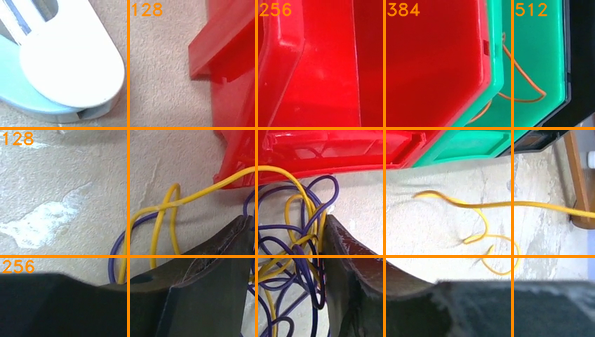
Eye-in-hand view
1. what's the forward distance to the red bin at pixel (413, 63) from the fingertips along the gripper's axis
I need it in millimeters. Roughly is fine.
75 millimeters.
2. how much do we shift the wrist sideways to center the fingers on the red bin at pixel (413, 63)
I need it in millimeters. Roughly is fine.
Right 70 millimeters.
